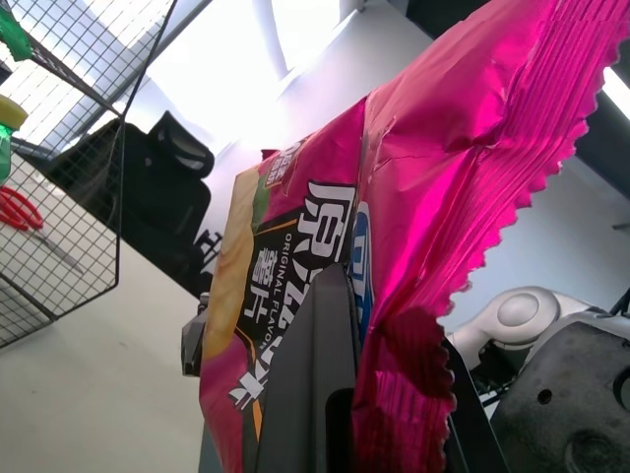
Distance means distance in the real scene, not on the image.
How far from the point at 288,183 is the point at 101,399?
0.333m

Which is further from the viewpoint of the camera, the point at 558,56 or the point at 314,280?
the point at 314,280

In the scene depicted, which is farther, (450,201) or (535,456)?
(535,456)

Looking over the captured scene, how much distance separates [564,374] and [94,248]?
64.1cm

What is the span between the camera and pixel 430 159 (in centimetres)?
7.2

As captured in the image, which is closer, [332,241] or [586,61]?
[586,61]

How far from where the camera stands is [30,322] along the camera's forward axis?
0.363 metres

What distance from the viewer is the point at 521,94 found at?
0.213 feet

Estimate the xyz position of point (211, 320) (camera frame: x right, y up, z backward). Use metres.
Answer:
(-0.044, -0.035, -0.168)

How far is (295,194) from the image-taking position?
0.133m

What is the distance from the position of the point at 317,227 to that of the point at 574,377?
0.536ft

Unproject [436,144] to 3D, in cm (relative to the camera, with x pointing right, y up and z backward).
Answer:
(2.4, 1.8, -7.3)

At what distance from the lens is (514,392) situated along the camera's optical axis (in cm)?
23.4

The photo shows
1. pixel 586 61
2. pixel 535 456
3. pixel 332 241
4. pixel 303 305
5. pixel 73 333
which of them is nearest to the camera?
pixel 586 61

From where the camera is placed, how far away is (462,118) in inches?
2.72

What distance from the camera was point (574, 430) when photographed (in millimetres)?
181

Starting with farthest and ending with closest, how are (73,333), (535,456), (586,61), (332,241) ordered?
(73,333), (535,456), (332,241), (586,61)

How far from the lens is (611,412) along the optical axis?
168 millimetres

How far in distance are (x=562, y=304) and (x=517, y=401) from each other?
0.125 m

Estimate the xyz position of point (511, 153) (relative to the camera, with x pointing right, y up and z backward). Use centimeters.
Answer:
(3.4, 1.5, -6.5)

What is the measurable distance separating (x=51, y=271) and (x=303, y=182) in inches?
18.21

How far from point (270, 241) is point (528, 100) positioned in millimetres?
93

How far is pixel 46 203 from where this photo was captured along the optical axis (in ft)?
2.032
